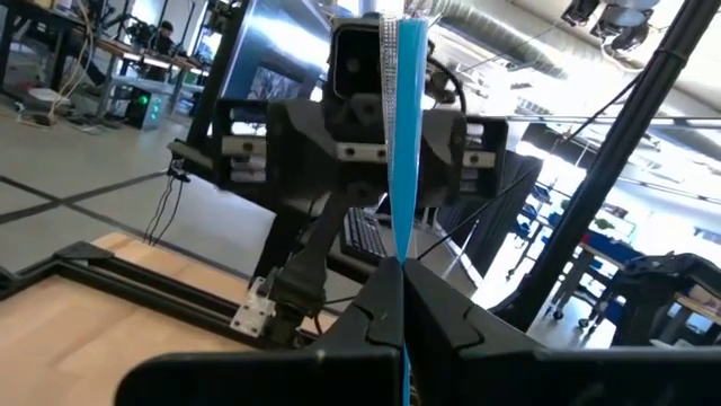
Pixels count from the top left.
The camera is separated from the point at 669,203 by 4.23 m.
The point at 201,133 sits 0.96 m from the camera.
Of the point at 183,54 and the point at 234,204, the more remote from the camera is the point at 183,54.
The distance between the lens and the point at 557,28 is 3.61 m.
The range from the camera to the point at 58,26 is 3.73 m.
The distance from the camera to the point at 589,78 is 3.85 m.
